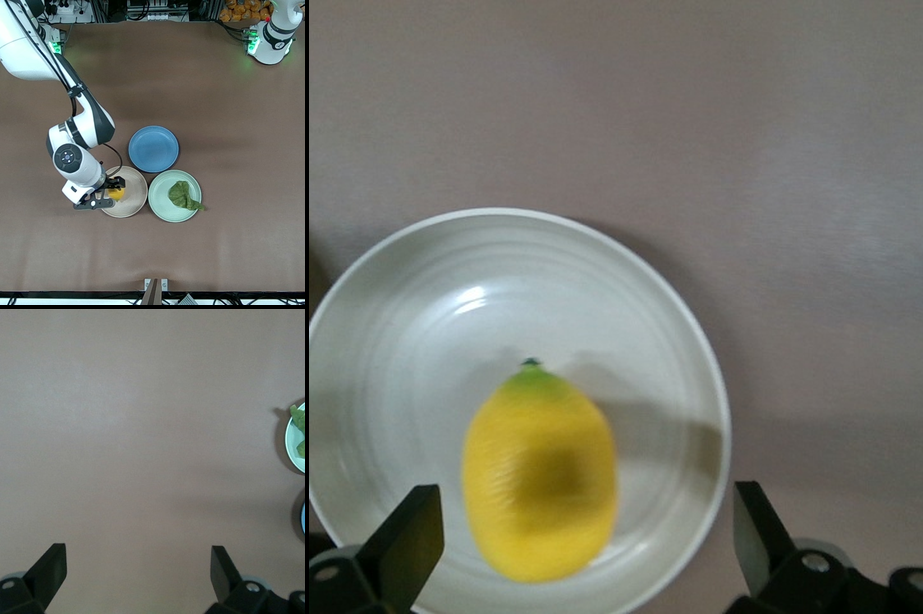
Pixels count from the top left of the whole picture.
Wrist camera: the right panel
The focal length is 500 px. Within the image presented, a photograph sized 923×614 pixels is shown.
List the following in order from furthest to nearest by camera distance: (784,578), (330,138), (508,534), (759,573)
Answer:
(330,138) → (508,534) → (759,573) → (784,578)

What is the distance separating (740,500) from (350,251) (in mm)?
212

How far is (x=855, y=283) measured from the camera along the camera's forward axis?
22.2 cm

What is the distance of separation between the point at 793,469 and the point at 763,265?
0.10 meters

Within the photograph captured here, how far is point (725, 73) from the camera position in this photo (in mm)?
217

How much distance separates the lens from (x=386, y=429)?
9.37 inches

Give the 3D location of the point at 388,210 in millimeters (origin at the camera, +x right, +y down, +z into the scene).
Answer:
(-109, -47, 239)

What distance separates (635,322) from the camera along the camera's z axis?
222mm

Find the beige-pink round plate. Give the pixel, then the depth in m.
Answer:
[401, 332], 0.233 m

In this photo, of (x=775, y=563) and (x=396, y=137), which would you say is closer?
(x=775, y=563)

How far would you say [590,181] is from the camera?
0.23 m

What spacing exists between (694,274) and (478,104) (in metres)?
0.13

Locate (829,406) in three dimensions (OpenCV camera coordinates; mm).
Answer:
(99, 46, 229)

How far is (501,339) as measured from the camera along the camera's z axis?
0.23 metres

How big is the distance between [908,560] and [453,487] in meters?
0.22

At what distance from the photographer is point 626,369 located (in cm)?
22.6

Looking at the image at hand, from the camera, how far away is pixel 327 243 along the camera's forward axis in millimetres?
244

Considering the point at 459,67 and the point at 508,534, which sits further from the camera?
the point at 459,67
